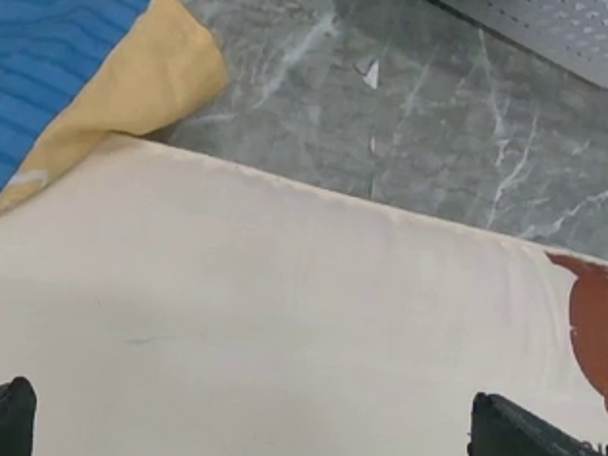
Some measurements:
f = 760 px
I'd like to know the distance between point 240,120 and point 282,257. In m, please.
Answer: Approx. 0.122 meters.
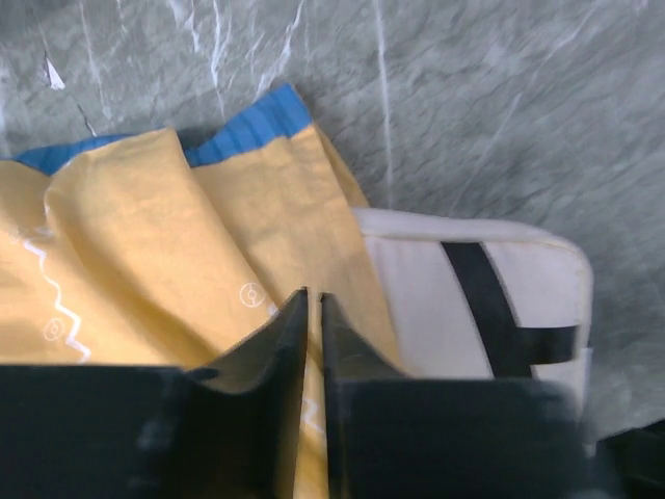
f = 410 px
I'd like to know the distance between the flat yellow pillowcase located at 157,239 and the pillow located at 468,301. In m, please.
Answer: Approx. 0.141 meters.
